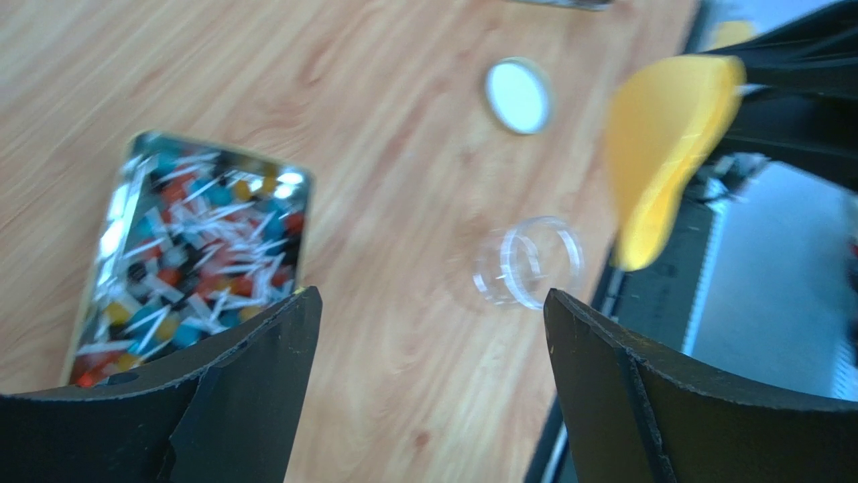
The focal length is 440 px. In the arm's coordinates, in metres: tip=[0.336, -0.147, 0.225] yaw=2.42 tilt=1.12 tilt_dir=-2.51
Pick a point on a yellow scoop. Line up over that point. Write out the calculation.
Yellow scoop: pixel (674, 104)
Spot straight below the gripper: (319, 316)
Offset right in the picture ≈ 0.086 m
Offset up in the picture ≈ 0.077 m
Picture right, in the arm's axes = (cos(yaw), sin(yaw)) = (cos(2.42), sin(2.42)) = (-0.751, 0.661)
Picture up, in the arm's axes = (-sin(yaw), cos(yaw)) = (-0.661, -0.751)
Move = offset right × picture right + offset up × picture up = 0.086 × (-0.751, 0.661) + 0.077 × (-0.661, -0.751) = (-0.115, -0.001) m
Target = tip + move = (0.336, -0.147) + (-0.115, -0.001) = (0.221, -0.148) m
Length of the move = √((-0.115)² + (-0.001)²) = 0.115 m
Already lined up (within 0.02 m)? 0.115 ≥ 0.02, so no
